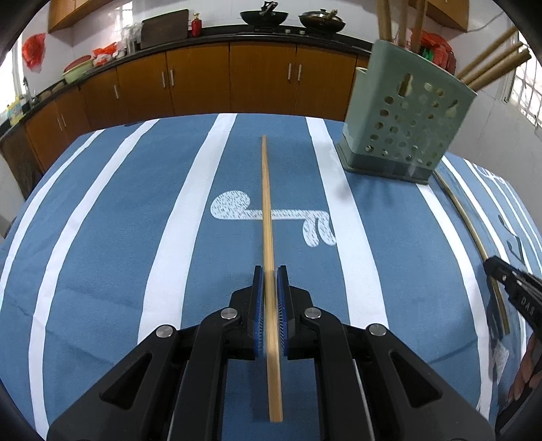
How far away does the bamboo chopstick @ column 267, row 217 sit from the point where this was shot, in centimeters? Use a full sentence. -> From the lens, the bamboo chopstick @ column 267, row 217 is about 15.7 cm away.
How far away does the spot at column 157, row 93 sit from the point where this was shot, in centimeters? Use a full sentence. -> From the lens, the spot at column 157, row 93 is about 99.9 cm away.
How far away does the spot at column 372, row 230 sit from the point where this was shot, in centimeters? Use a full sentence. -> From the lens, the spot at column 372, row 230 is about 16.1 cm away.
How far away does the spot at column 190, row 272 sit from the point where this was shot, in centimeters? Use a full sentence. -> From the lens, the spot at column 190, row 272 is about 12.9 cm away.
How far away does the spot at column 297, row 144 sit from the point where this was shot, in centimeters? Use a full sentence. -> From the lens, the spot at column 297, row 144 is about 23.8 cm away.
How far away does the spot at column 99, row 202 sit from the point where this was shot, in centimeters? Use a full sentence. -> From the lens, the spot at column 99, row 202 is about 16.3 cm away.
